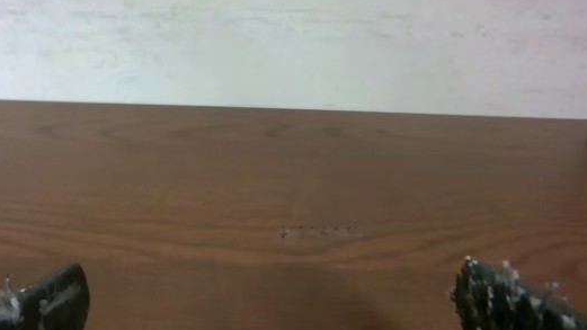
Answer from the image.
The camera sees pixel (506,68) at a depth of 58.4cm.
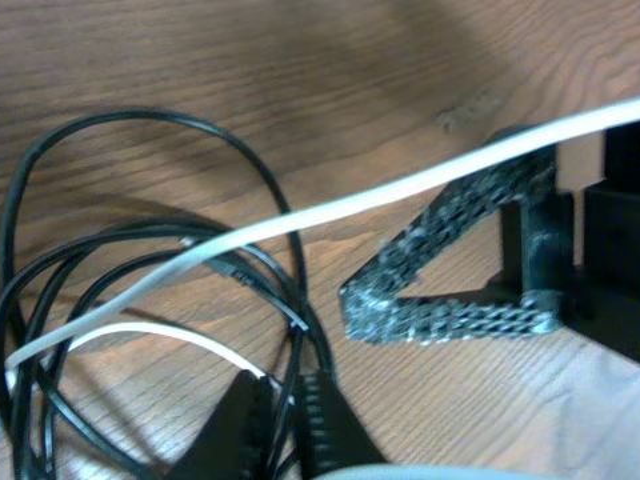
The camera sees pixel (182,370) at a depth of 18.6cm.
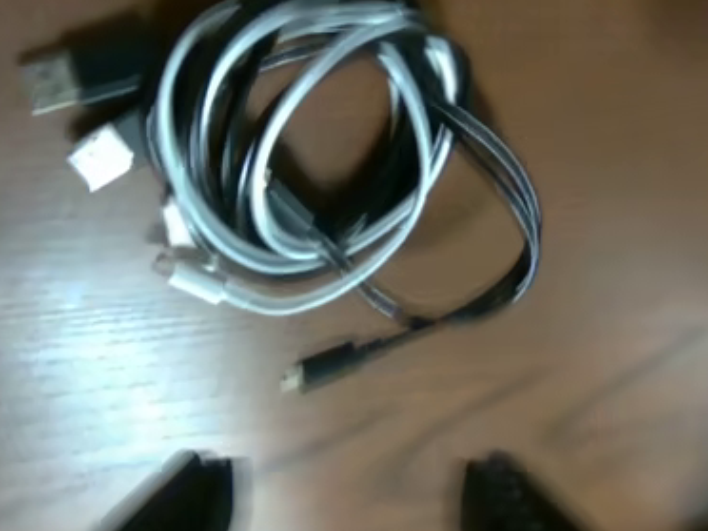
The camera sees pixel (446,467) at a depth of 30.0cm.
